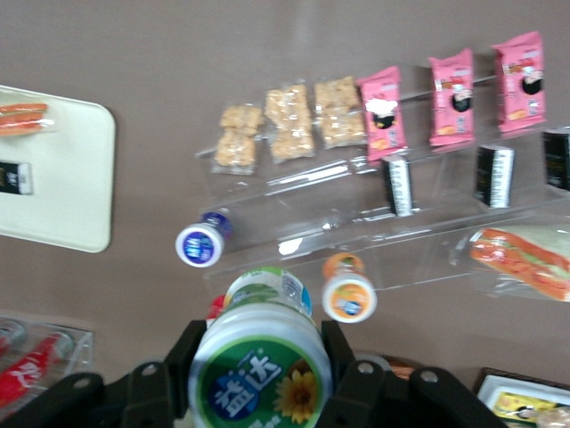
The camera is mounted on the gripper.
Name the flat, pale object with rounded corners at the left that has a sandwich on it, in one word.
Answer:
Tray
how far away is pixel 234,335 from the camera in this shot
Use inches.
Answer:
Around 4.9 inches.
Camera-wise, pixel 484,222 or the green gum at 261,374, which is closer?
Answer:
The green gum at 261,374.
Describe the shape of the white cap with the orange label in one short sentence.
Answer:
The cap is round.
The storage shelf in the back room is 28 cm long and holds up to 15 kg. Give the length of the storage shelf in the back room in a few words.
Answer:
28 cm
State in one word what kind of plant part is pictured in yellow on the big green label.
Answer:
Flower
